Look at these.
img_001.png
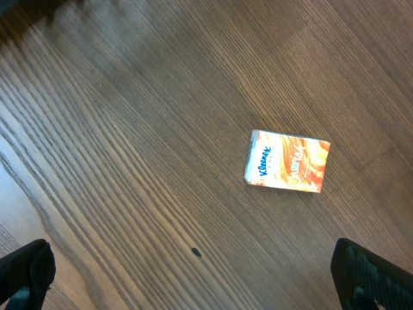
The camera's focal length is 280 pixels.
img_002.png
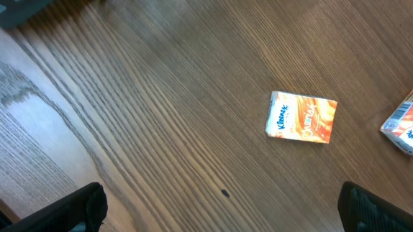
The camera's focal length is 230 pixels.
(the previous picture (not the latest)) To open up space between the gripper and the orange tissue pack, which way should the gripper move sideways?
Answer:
left
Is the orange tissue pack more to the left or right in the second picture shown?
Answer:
right
